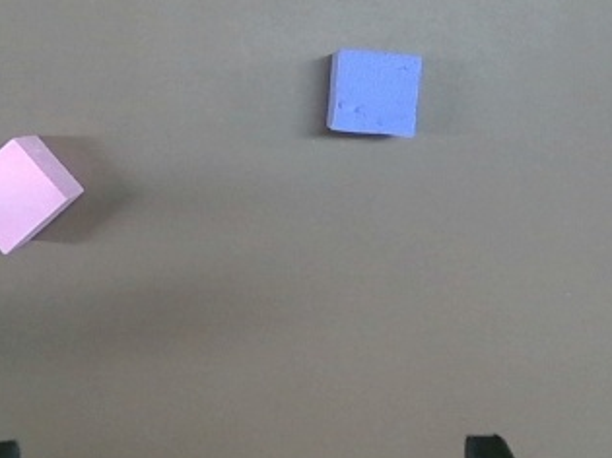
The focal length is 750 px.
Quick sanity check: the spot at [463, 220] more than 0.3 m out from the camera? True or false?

true

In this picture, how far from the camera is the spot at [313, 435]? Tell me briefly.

Approximately 0.640 m.

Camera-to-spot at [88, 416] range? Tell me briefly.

Roughly 0.627 m from the viewpoint.

